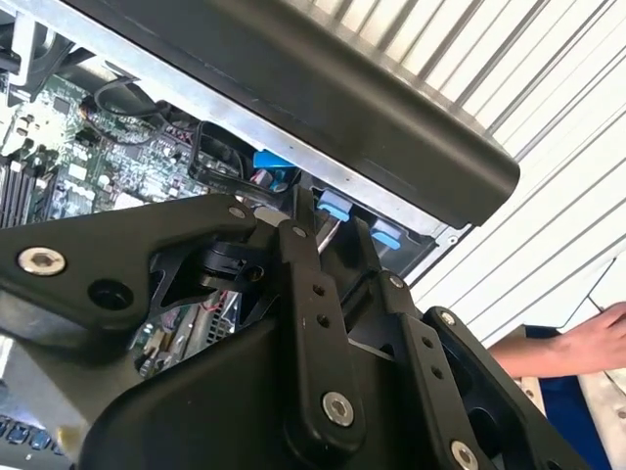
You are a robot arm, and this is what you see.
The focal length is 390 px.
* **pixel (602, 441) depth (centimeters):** 61.3
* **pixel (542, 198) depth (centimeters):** 36.9
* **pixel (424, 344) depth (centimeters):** 9.4
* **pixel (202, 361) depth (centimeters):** 6.9
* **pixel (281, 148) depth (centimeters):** 15.8
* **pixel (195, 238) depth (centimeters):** 9.4
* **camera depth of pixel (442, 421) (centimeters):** 7.0
